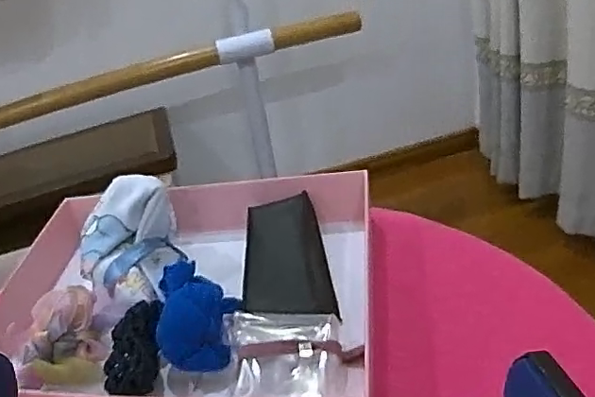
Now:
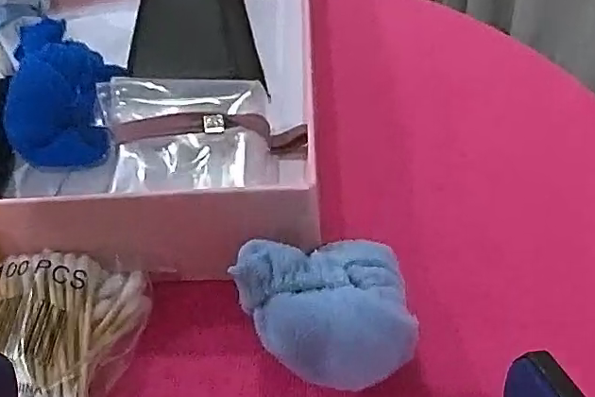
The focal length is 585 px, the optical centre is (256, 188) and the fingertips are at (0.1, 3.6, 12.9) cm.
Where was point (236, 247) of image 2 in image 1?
out of view
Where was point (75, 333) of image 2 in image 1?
out of view
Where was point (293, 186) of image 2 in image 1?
[356, 394]
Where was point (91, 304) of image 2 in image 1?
out of view
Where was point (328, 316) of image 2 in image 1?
out of view
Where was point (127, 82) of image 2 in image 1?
[245, 316]
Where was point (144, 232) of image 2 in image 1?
out of view
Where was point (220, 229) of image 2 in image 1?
out of view
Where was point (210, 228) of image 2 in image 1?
out of view
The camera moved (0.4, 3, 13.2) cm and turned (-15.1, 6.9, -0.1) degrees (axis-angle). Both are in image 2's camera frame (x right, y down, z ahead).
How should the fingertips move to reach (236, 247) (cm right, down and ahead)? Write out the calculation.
Same point in image 1: out of view, so can't triangulate
Estimated depth ≈ 20.3 cm
Right of the camera = (x − centre x) × depth / focal length = (236 − 256) × 20.3 / 585 = -0.7 cm
Down from the camera = (y − centre y) × depth / focal length = (247 − 188) × 20.3 / 585 = 2.0 cm
Offset = (right, down, depth) − fingertips = (-0.7, 2.0, 20.3) − (0.1, 3.6, 12.9) = (-0.8, -1.6, 7.4) cm
Between the fingers? no
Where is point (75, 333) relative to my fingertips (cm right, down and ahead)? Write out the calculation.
Same point in image 1: out of view, so can't triangulate
Estimated depth ≈ 18.4 cm
Right of the camera ≈ -6.0 cm
Down from the camera ≈ 4.8 cm
Offset = (right, down, depth) − fingertips = (-6.0, 4.8, 18.4) − (0.1, 3.6, 12.9) = (-6.1, 1.2, 5.5) cm
Between the fingers? no
